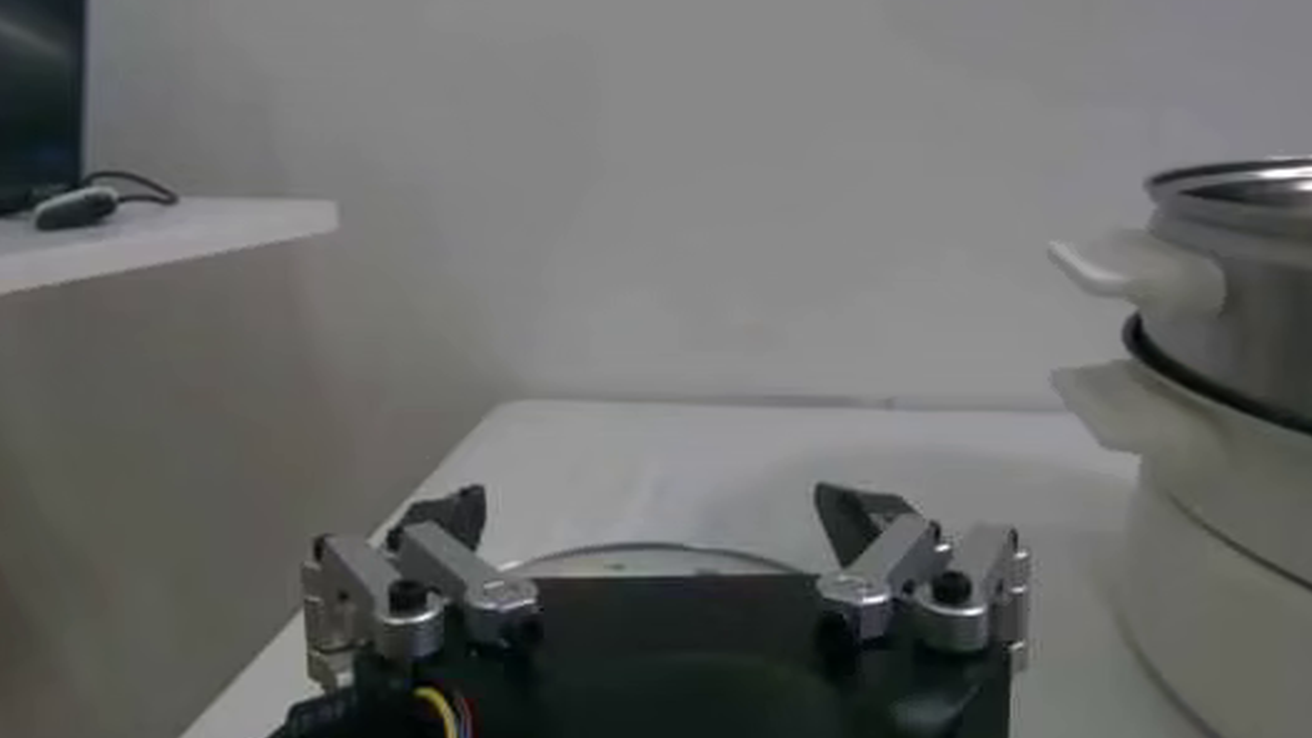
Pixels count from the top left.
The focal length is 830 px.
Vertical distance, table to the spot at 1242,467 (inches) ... 5
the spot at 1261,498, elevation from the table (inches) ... 5
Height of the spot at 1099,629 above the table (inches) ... 0
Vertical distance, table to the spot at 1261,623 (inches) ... 3
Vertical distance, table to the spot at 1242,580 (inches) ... 3
